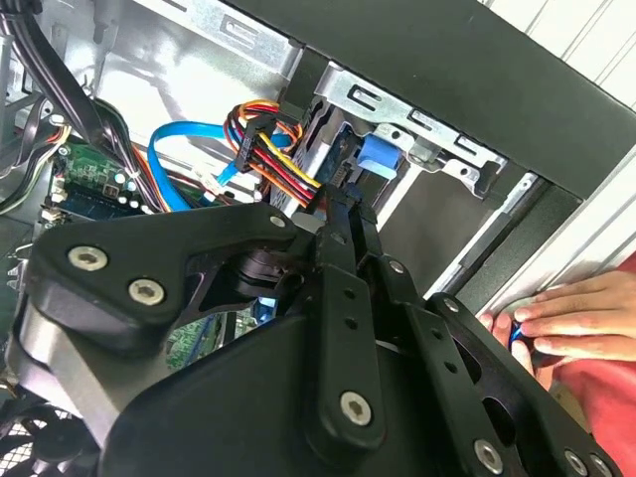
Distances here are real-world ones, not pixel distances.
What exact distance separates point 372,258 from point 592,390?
695mm

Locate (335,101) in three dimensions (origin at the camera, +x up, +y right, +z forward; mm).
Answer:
(48, 7, 139)

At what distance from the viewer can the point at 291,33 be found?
0.124 meters

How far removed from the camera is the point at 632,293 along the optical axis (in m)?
0.386

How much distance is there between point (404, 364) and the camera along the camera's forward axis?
0.088 m

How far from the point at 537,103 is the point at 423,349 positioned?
10.6 centimetres

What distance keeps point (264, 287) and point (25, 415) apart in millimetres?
358

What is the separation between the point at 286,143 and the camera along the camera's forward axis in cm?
22.2

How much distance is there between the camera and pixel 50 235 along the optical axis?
6.9cm

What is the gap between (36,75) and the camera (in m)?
0.164

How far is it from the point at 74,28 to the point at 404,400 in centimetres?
25.1

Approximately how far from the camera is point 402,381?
0.273ft

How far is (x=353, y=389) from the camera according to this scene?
0.218 feet

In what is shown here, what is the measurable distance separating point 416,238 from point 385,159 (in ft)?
0.347

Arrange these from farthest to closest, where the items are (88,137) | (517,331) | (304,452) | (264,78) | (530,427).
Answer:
(517,331)
(264,78)
(88,137)
(530,427)
(304,452)

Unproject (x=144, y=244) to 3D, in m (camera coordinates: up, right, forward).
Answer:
(-0.002, -0.034, 0.079)

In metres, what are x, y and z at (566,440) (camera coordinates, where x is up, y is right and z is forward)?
(-0.042, 0.051, 0.080)

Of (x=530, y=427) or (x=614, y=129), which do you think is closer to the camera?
(x=530, y=427)

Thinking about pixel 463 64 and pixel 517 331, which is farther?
pixel 517 331

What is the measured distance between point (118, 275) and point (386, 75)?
0.344ft

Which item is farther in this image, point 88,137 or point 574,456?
point 88,137

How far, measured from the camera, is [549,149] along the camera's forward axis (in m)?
0.150

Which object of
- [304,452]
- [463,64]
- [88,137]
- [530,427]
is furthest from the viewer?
[88,137]
